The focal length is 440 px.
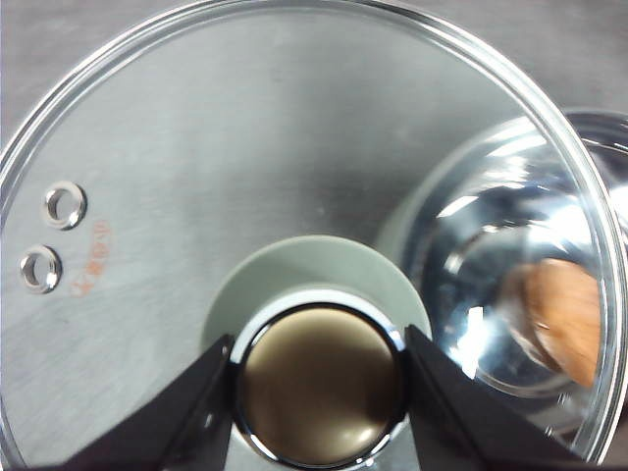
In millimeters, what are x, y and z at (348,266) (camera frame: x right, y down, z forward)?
(6, 9, 127)

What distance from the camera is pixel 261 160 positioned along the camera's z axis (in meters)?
0.420

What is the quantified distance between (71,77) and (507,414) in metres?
0.160

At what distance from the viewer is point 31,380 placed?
1.283 ft

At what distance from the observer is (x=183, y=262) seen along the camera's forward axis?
40.7 cm

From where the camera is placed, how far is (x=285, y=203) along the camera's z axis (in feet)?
1.356

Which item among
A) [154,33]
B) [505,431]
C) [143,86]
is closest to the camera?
[505,431]

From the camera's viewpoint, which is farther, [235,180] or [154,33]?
[235,180]

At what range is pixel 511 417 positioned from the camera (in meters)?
0.080

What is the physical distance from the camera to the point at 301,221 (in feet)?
1.346

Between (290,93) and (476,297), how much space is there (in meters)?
0.253

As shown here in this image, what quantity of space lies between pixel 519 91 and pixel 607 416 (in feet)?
0.415

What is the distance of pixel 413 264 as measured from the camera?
0.273 meters

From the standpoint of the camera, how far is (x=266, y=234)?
40.9 centimetres

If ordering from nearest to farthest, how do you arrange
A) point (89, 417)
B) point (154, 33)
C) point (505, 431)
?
point (505, 431) → point (154, 33) → point (89, 417)

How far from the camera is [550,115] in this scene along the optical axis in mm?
164

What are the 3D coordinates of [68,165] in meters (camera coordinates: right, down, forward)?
(-0.244, -0.065, 0.423)

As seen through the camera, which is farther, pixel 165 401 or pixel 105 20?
pixel 105 20

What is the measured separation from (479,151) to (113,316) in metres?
0.335

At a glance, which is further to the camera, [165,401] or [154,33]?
[154,33]

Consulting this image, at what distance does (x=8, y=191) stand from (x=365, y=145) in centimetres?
31.3

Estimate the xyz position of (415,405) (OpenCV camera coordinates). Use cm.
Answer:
(2.1, 4.1, 10.7)

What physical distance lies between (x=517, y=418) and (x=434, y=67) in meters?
0.407
